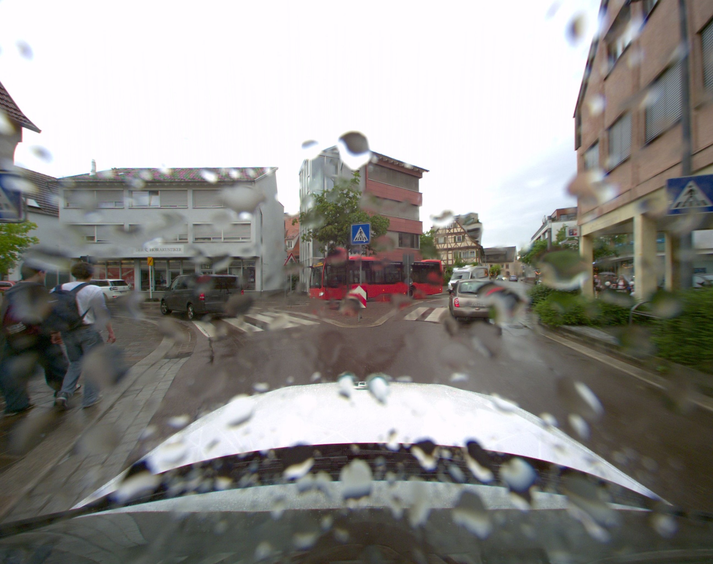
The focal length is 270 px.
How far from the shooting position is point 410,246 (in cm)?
2907

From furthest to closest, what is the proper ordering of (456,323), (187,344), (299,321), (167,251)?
(167,251)
(299,321)
(456,323)
(187,344)

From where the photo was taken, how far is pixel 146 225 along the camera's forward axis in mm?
21240

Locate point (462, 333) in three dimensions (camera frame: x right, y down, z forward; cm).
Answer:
(279, 144, 738)

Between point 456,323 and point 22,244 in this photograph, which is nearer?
point 22,244

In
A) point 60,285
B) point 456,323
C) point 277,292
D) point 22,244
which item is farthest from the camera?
point 277,292

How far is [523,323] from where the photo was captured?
8.80 metres

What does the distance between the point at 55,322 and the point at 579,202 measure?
52.1ft

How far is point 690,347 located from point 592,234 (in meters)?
9.40

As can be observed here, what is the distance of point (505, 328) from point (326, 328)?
18.0 feet

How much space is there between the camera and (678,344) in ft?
12.6

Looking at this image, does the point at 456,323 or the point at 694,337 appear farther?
the point at 456,323

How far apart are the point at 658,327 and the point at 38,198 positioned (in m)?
9.20

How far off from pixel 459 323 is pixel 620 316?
160 inches

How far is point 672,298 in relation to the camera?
12.8ft

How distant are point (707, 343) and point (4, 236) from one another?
9313mm

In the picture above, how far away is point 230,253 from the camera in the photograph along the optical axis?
21.2m

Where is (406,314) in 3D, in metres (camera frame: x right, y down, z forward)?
(1.86, 1.39, 11.06)

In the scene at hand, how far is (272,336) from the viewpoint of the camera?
727 cm

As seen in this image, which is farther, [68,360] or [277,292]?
[277,292]

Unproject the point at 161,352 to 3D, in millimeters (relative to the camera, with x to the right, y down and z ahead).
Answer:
(-4380, 1560, 5843)

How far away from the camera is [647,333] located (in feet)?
14.8

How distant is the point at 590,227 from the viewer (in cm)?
1059
